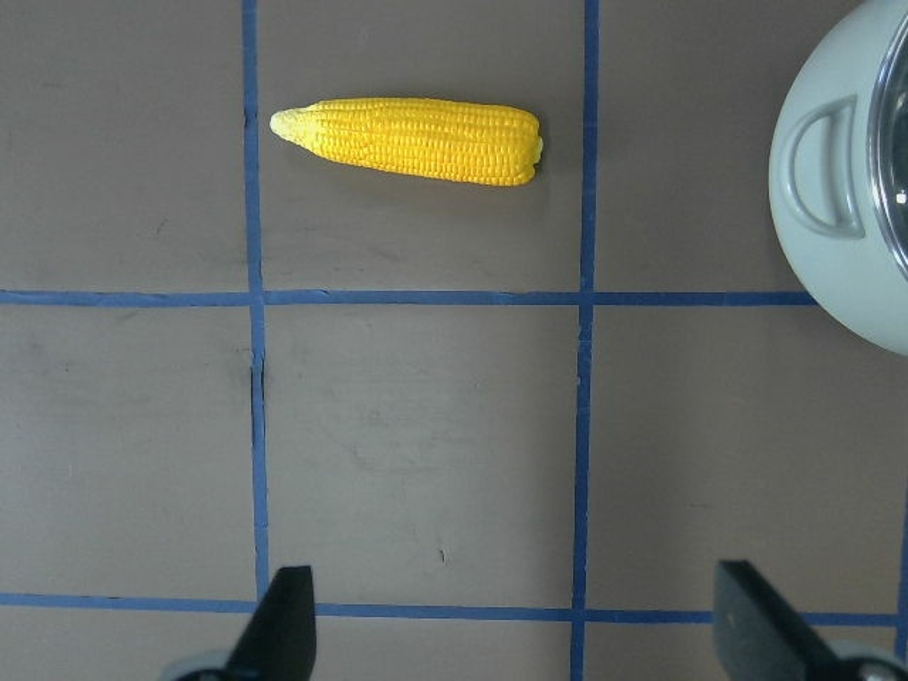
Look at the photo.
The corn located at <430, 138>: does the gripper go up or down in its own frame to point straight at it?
up
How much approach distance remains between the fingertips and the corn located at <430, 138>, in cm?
about 27.8 centimeters
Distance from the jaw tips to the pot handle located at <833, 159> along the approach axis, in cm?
about 19.4 centimeters
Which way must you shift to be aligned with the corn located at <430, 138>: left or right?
left
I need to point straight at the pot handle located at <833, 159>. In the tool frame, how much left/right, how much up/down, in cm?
right: 18.3 centimeters, up: 13.3 centimeters
